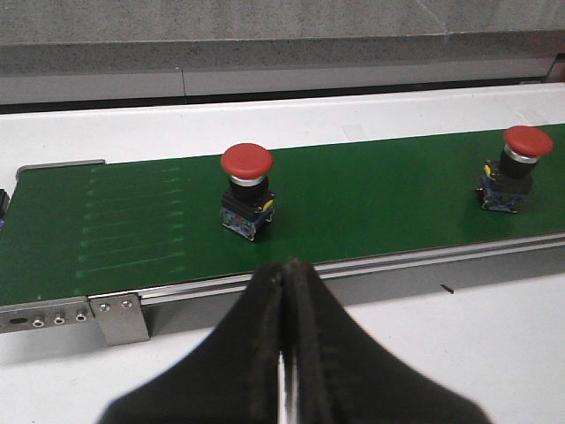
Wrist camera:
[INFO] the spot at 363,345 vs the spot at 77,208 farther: the spot at 77,208
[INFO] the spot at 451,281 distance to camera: 0.42 m
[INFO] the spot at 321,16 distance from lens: 0.63 m
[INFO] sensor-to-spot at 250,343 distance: 0.08 m
